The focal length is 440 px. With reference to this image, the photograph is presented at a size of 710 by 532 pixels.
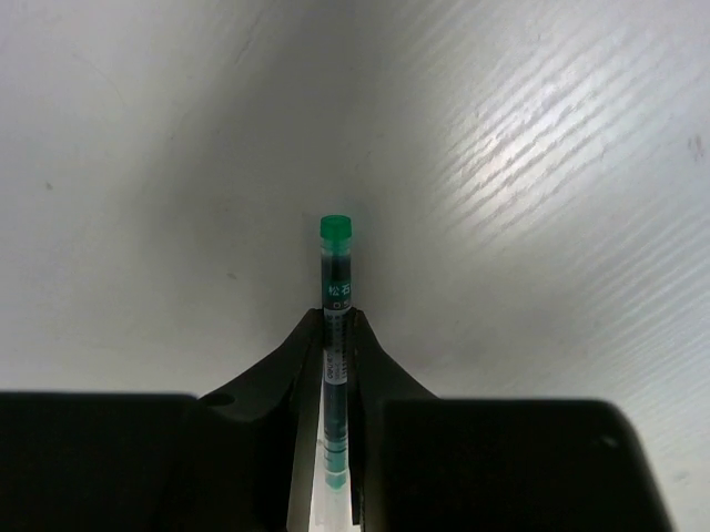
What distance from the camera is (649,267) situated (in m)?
0.131

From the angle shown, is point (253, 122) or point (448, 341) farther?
point (448, 341)

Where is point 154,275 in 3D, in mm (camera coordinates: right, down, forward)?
(-73, 1, 157)

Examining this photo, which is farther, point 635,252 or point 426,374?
point 426,374

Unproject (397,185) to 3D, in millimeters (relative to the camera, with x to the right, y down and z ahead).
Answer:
(13, -26, 132)

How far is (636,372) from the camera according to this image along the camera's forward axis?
0.146 meters

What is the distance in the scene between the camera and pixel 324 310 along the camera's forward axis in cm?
14.1

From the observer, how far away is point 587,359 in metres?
0.146

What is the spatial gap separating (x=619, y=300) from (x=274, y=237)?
11.3 centimetres

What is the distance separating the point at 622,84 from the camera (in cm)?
11.3

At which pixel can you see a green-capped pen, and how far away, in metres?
[335,278], 0.135 metres

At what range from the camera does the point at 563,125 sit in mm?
119

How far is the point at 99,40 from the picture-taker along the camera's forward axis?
0.127 m

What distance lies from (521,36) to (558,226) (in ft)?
0.177

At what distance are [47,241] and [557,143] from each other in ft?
0.575

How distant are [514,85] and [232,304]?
114mm

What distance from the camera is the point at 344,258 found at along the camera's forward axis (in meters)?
0.134

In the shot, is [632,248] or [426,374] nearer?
[632,248]
